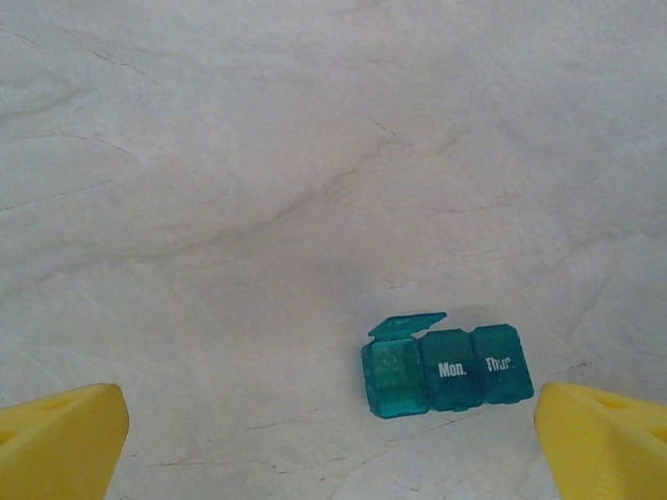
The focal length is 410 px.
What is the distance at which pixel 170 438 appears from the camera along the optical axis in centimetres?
19.8

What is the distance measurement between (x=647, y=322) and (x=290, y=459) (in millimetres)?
245

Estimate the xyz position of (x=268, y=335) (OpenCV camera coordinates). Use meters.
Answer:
(-0.032, 0.046, 0.223)

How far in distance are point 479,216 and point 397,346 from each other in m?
0.12

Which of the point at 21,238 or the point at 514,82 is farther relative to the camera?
the point at 514,82

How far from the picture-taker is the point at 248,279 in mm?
231

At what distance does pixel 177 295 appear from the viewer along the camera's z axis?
0.22 m

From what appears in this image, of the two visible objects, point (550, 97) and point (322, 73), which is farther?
point (550, 97)

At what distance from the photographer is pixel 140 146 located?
248 millimetres

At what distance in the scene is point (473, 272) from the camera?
25.7cm

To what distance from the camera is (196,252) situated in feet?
0.76

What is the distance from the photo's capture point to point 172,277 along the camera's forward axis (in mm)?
224

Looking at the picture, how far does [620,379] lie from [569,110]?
0.672 feet

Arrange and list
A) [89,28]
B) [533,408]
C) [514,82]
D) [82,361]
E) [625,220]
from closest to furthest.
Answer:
[82,361] < [533,408] < [89,28] < [625,220] < [514,82]

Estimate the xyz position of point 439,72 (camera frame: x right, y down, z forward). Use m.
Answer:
(0.086, -0.138, 0.312)

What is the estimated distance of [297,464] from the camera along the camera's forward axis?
0.667ft

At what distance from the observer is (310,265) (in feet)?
0.79

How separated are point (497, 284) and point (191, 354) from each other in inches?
7.35

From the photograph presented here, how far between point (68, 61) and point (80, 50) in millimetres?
12

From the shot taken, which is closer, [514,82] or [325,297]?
[325,297]

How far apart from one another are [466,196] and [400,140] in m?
0.06

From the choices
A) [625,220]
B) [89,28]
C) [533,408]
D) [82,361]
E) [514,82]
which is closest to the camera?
[82,361]

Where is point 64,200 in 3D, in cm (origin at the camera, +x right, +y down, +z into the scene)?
(-14.9, -2.9, 22.9)
